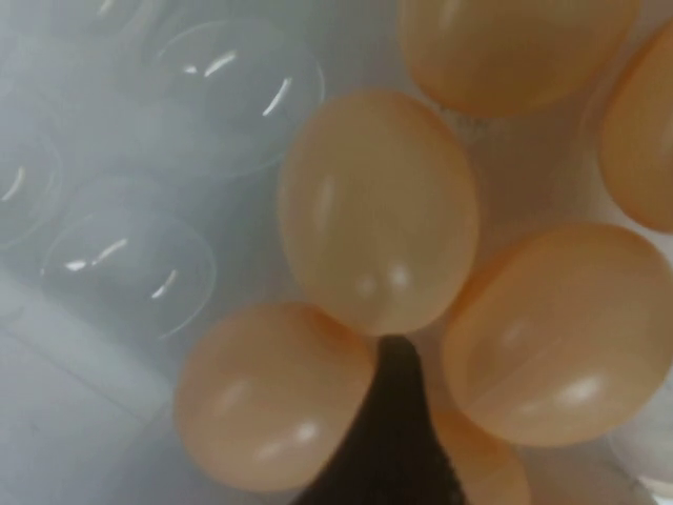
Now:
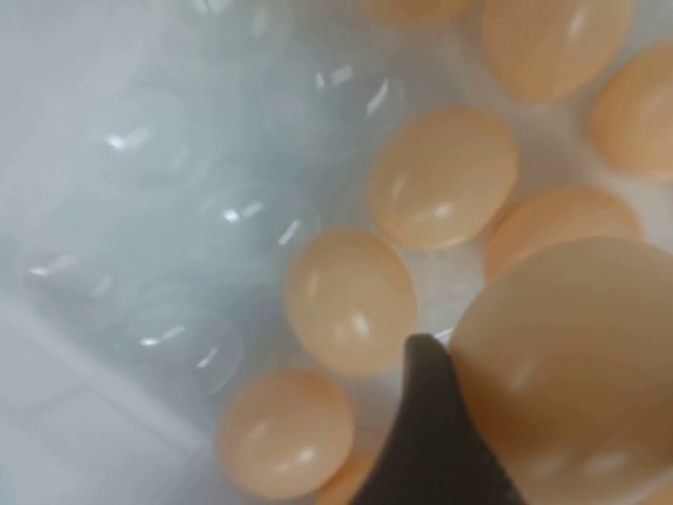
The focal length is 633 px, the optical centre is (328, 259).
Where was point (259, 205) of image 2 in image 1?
[232, 56]
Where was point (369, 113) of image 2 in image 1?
out of view
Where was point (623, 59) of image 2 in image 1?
out of view
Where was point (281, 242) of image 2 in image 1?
[266, 112]
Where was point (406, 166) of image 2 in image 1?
out of view
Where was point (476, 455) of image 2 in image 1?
on the gripper
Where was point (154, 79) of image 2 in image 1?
out of view
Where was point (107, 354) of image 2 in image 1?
[32, 277]
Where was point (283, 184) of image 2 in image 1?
[269, 21]
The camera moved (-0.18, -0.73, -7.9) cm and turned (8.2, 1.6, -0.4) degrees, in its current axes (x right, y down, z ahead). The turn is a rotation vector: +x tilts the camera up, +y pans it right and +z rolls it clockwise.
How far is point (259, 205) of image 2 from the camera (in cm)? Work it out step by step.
Match in image 1: (232, 56)
Lens distortion: small
Corrected for the turn = (232, 56) rotated by (-8.2, -1.6, 0.4) degrees = (219, 151)
Parallax in y = 151 - 205 = -54 px
Pixels from centre = 151 - 259 = -108 px
Depth = (focal length · move down - pixels from centre · move ahead) / parallax = (633 · (-0.73) - (-108) · (-7.9)) / (-54) = (-462.09 - 853.2) / (-54) = -1315.29 / (-54) = 24.4 cm
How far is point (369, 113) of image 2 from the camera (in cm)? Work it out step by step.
Match in image 1: out of view, so can't triangulate
Depth by eye ≈ 24.1 cm
